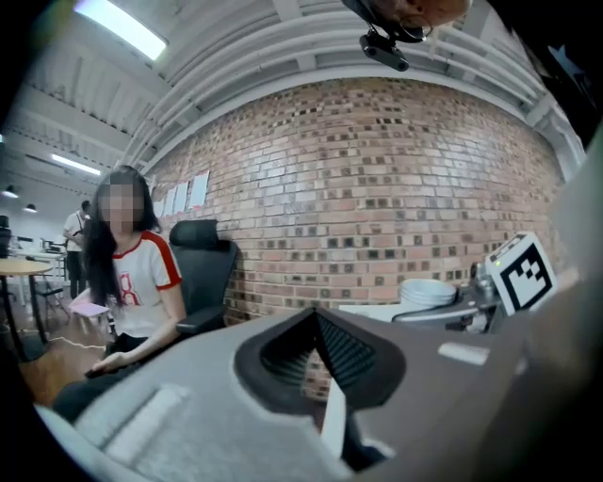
[request] which is nearer, the surface at 255,261 or the surface at 210,209
[reply] surface at 255,261
[request] How far does the camera sit from the black office chair at 203,264 (metres)? Leave out the unit.
[reply] 0.651
[request] Find the distance between the surface at 332,311 and the camera. (in metres) Leave out the unit.
[reply] 0.100
[request] Now find how far the black office chair at 203,264 is from the surface at 321,151. (in metres) Leave out the unit.
[reply] 0.872
[request] Camera-to-surface at 328,232 range (metres)? Leave out the unit.
[reply] 0.641
[request] How much distance separates the camera from the surface at 321,151 (metres)? Leave out the unit.
[reply] 0.691
[request] how far away is the surface at 350,136 from the camera in this shot
(in metres) Leave out the unit.
[reply] 0.656
[request] Does the surface at 367,200 fall at a range of less than 1.1 m from the camera?
[reply] yes
